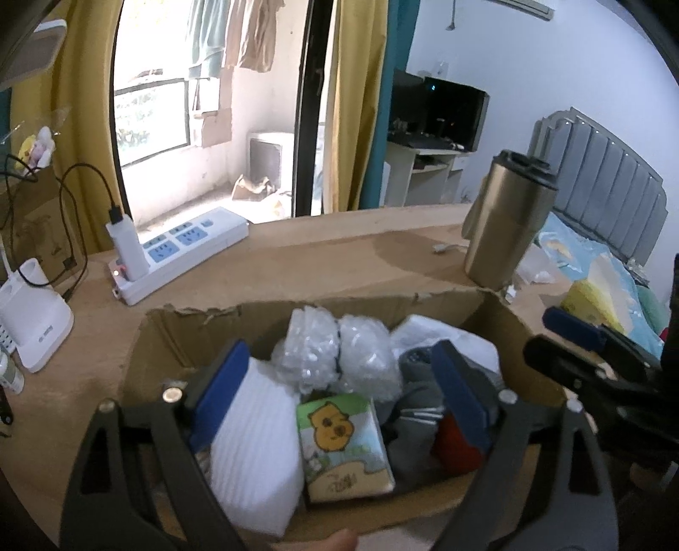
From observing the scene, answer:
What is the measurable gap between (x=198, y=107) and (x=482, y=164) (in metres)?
2.345

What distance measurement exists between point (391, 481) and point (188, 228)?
13.26 inches

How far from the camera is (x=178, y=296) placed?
0.240 m

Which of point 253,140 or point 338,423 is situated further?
point 253,140

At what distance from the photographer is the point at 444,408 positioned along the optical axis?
0.133m

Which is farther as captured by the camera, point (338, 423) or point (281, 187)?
point (281, 187)

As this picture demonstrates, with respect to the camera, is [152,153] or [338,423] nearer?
[338,423]

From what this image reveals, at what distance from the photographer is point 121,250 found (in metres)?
0.185

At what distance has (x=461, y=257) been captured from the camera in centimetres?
34.3

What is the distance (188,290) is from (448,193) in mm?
1814

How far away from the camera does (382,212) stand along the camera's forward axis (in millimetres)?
427

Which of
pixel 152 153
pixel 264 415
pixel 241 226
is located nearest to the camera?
pixel 264 415

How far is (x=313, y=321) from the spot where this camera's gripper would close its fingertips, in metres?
0.018

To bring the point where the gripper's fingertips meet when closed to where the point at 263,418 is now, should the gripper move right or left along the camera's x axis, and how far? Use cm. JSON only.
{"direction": "left", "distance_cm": 3.7}

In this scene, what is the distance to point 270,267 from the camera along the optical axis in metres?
0.293

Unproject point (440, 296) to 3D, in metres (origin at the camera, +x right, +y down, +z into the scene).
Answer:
(0.074, 0.017, 0.178)

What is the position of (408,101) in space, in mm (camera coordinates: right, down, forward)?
(422, -1036, 1268)

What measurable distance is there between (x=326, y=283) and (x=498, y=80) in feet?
6.688

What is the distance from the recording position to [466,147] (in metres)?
1.403

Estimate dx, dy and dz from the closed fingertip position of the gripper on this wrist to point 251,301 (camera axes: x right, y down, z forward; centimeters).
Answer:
(-5.1, -1.8, 1.8)

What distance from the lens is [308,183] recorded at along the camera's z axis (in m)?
1.186

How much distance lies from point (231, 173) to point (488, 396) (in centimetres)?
258.6

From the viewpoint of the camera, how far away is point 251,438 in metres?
0.100

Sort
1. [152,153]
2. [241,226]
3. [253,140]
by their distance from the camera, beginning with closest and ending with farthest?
[241,226], [152,153], [253,140]

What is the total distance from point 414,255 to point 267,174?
2144mm

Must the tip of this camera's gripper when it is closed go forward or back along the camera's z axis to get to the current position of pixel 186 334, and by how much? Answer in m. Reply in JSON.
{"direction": "forward", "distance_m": 0.020}

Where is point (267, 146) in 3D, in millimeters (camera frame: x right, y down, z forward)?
(-621, -1130, 2043)
